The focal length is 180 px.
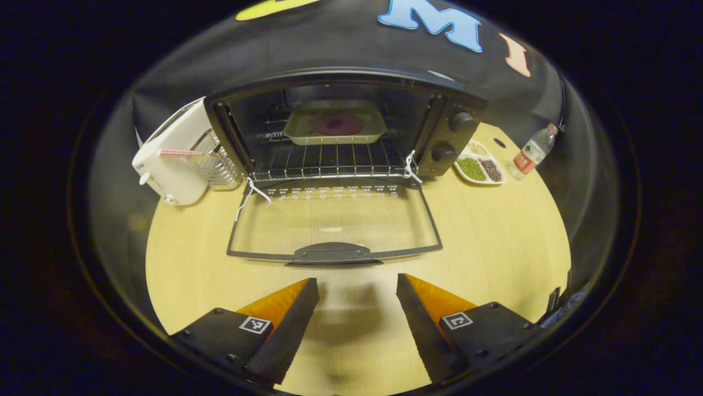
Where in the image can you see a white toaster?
(176, 157)

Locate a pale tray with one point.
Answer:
[335,125]

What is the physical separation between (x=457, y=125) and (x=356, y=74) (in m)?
0.135

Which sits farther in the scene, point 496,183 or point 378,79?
point 496,183

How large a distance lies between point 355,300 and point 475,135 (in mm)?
564

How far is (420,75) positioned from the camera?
4.91 inches

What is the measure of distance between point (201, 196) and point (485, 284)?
0.566 m

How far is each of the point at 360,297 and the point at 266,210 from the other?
7.99 inches

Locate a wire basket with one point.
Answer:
(217,162)

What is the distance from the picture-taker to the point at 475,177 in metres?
0.289

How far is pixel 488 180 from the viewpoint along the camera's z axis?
0.940ft

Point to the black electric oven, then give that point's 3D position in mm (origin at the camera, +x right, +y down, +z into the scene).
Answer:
[456, 137], at (141, -98, 194)

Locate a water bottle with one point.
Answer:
[533,151]

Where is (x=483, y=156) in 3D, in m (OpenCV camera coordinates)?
(0.316, -0.124, 0.325)

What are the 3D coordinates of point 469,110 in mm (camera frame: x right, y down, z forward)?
(145, -128, 154)

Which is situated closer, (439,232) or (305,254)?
(305,254)

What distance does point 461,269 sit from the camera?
0.209 m

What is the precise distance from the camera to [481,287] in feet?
0.616

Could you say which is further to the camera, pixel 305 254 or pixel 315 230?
pixel 315 230

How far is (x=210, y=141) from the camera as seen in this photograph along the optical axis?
9.51 inches

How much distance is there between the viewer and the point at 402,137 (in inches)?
9.73

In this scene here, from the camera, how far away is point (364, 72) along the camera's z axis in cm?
12.3
